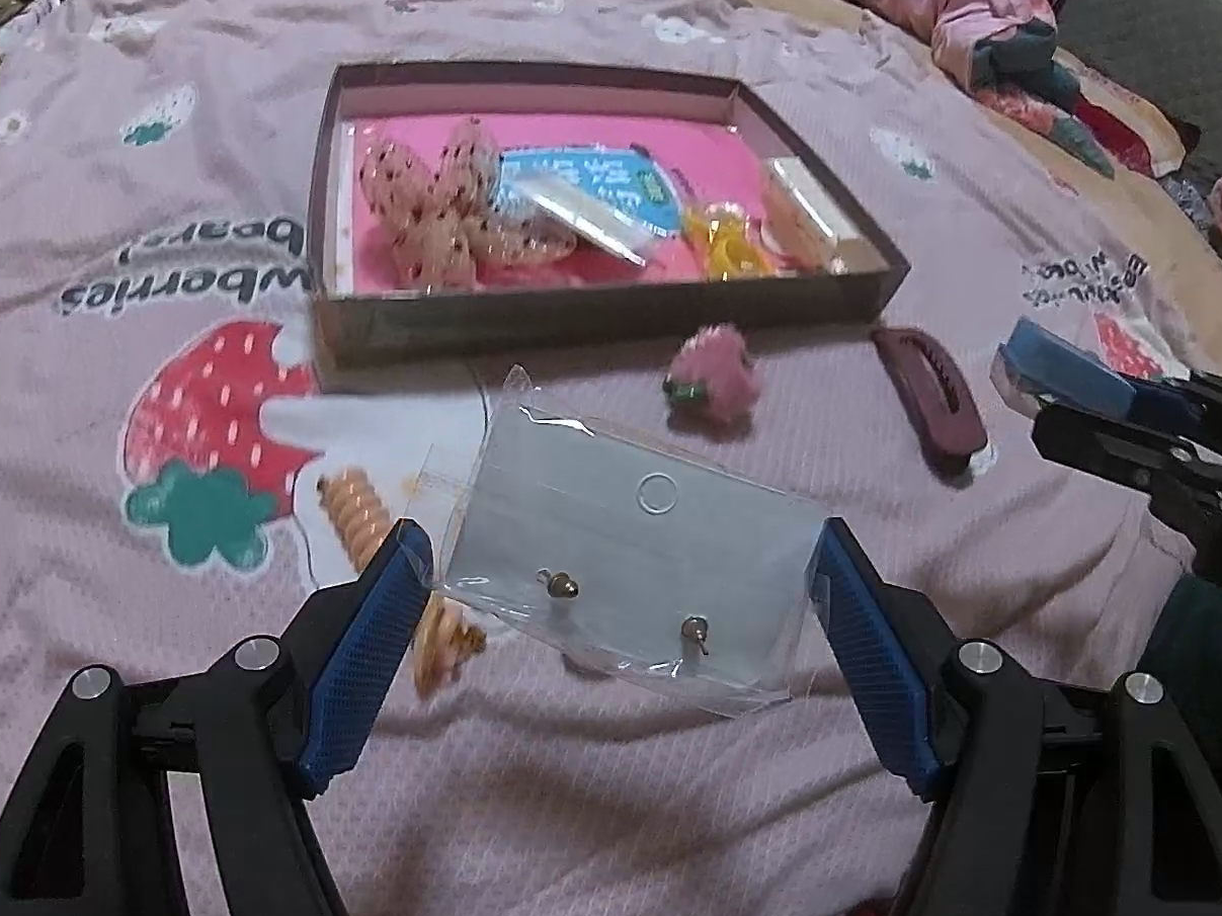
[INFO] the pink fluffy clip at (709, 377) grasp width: 3.6 centimetres.
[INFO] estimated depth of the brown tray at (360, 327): 22.6 centimetres.
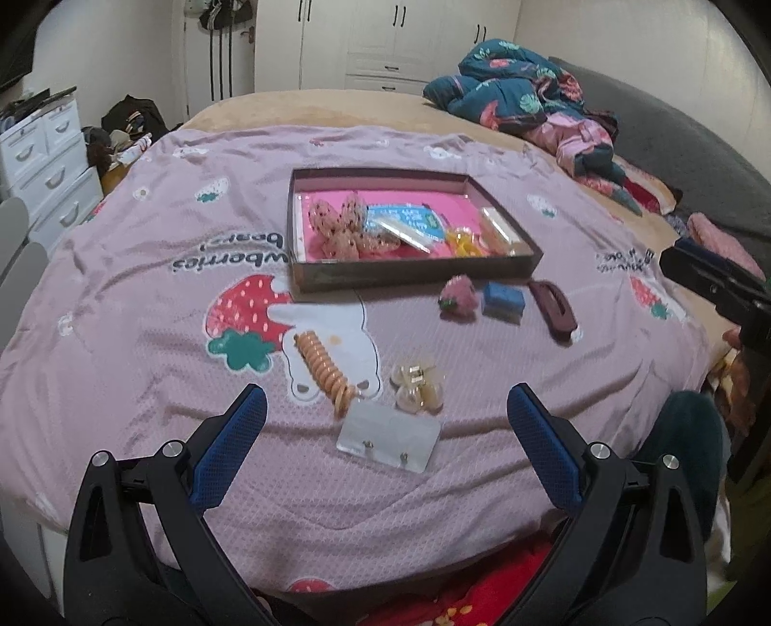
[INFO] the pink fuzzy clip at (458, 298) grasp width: 3.7 centimetres.
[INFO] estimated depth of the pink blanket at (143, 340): 20.8 centimetres.
